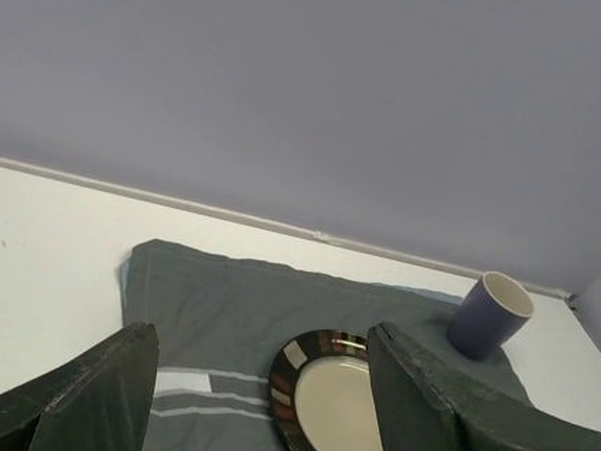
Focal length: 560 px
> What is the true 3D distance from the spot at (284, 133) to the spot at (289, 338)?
11.2in
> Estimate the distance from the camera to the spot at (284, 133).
29.9in
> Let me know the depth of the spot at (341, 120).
30.0in
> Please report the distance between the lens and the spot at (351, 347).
25.7in
